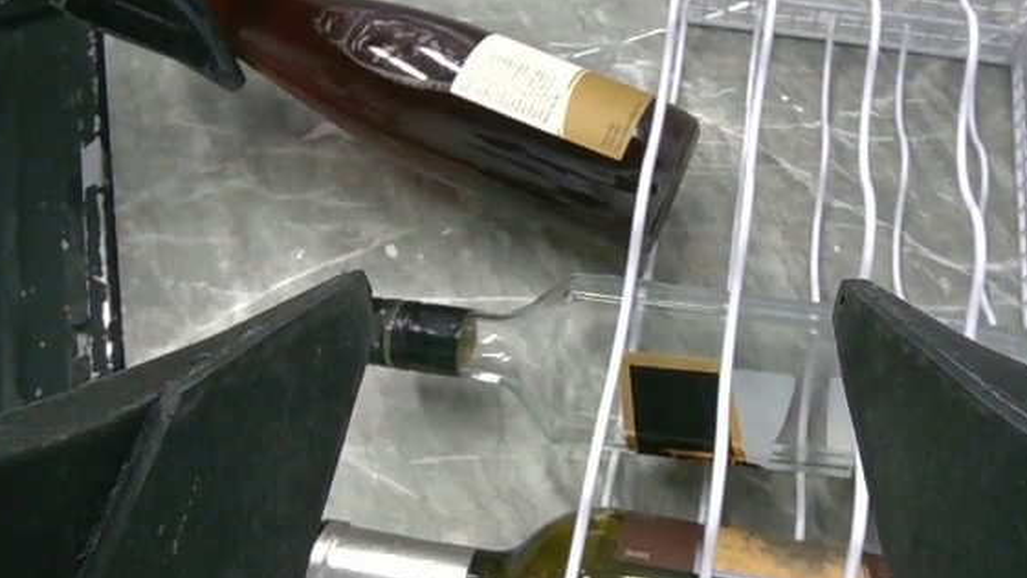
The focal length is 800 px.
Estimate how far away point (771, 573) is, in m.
0.264
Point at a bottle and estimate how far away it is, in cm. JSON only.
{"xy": [519, 123], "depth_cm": 34.4}
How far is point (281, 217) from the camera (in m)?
0.414
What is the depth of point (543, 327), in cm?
31.0
